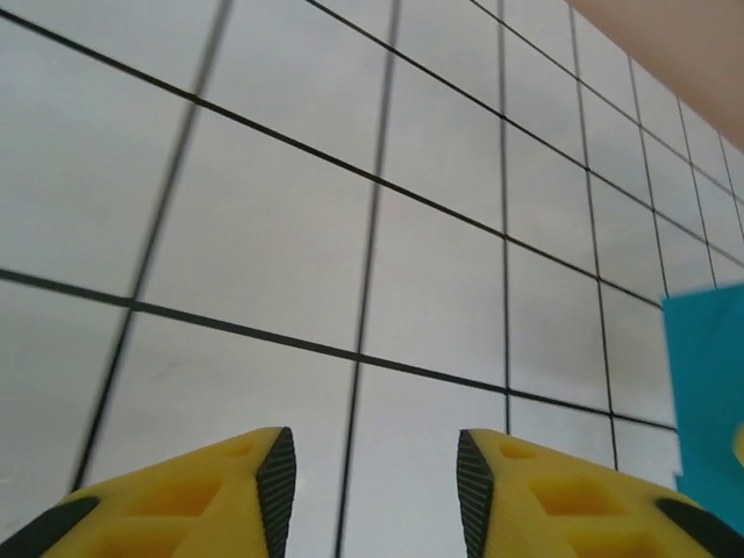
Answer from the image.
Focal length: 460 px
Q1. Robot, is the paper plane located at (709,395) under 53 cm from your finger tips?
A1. Yes

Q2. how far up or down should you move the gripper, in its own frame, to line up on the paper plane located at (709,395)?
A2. Down 7.8 cm

